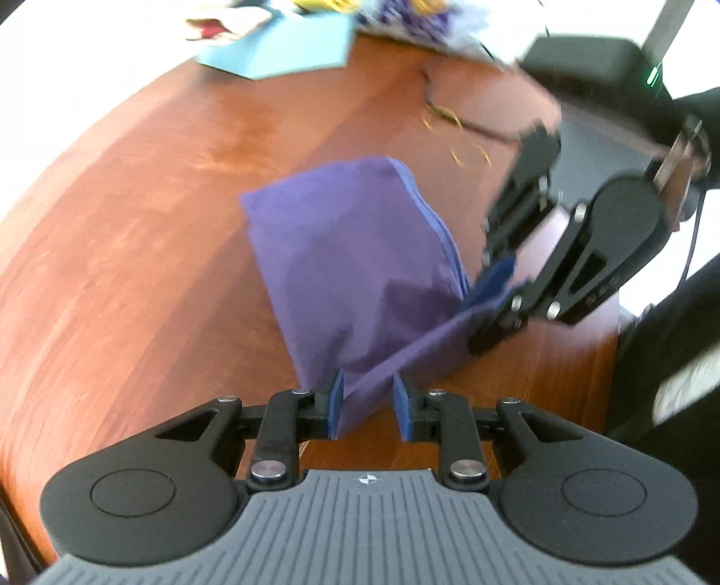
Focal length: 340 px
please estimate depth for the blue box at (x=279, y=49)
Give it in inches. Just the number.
13.0

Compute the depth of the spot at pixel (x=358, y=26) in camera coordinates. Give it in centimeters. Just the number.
44.3

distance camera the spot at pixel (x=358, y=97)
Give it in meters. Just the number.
0.355

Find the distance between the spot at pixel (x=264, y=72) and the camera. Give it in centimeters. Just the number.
35.0

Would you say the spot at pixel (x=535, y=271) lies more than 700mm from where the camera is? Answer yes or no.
No

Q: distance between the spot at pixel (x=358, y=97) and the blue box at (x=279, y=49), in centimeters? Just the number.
12.4

